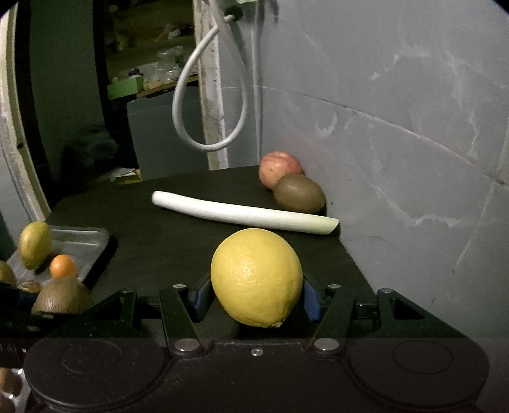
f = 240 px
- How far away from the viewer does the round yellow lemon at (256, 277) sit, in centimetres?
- Roughly 10.9 centimetres.
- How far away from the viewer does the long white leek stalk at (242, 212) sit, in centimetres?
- Roughly 27.5 centimetres.
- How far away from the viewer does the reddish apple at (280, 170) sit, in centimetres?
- Roughly 32.3 centimetres.
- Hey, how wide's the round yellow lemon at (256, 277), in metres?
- Approximately 0.050 metres.
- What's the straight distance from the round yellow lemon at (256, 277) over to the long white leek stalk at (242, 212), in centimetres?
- roughly 17.1 centimetres
